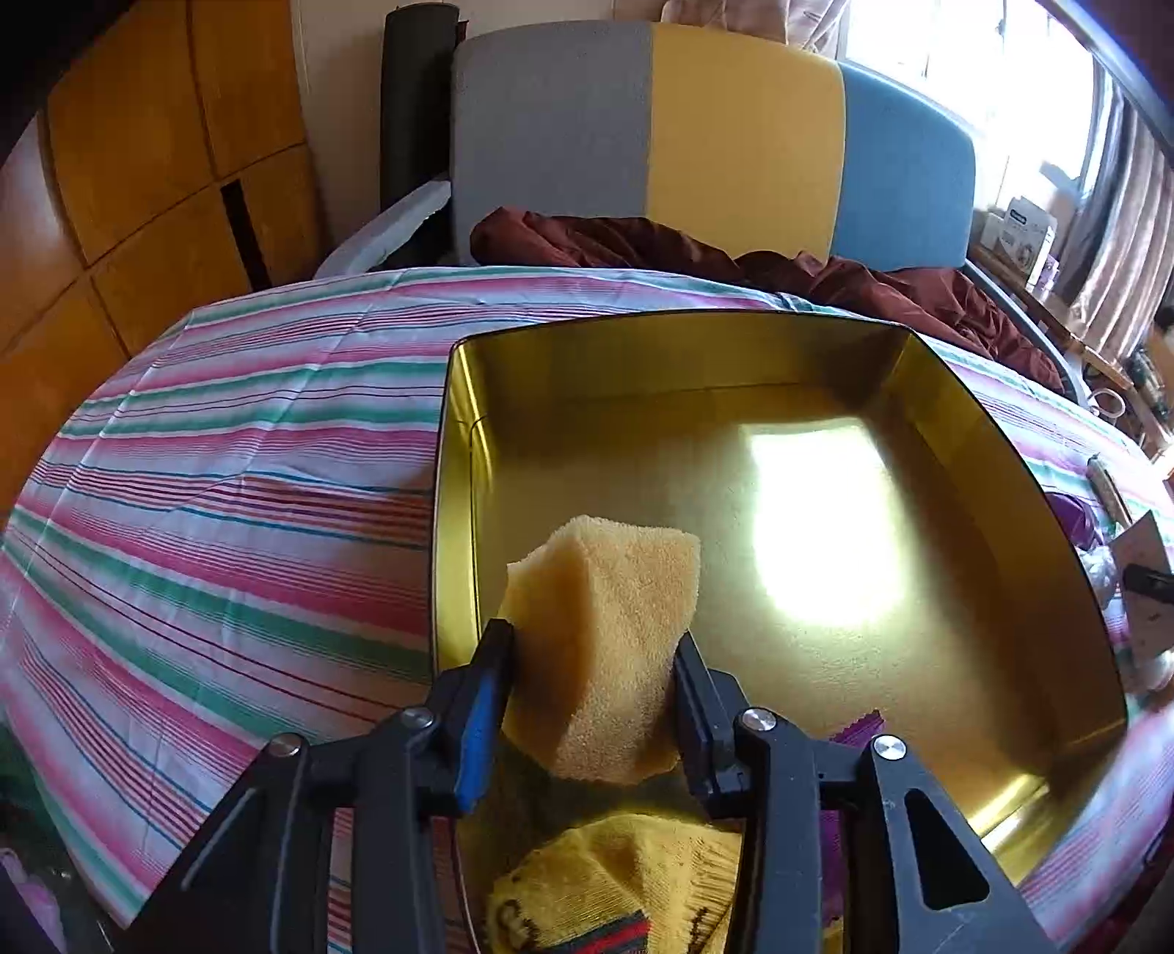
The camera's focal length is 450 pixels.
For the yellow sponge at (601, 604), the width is 3.8 centimetres.
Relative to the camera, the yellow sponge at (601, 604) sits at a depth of 9.9 centimetres.
